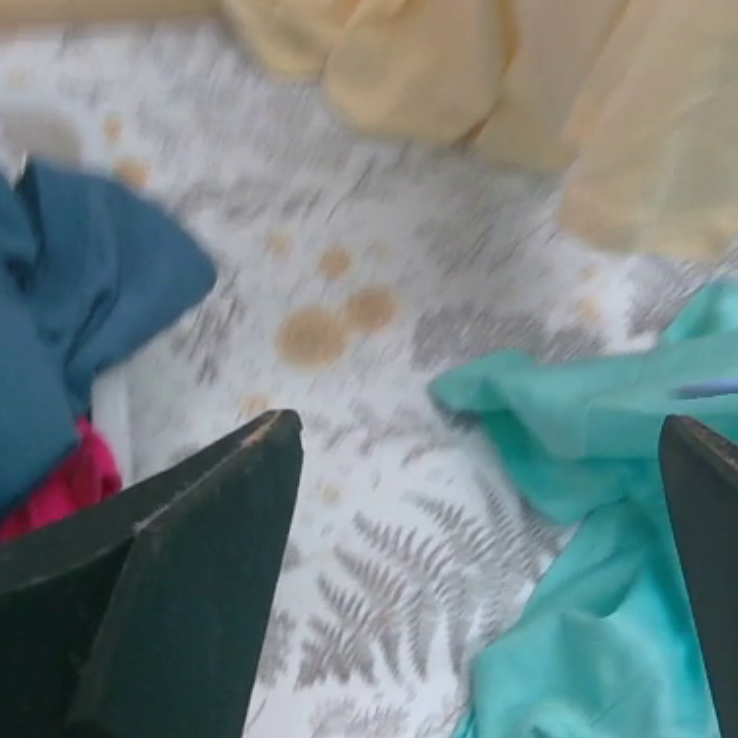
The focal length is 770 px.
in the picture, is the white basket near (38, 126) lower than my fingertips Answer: no
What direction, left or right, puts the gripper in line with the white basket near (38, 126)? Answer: left
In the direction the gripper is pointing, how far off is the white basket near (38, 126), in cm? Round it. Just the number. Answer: 23
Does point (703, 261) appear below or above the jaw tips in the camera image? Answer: above
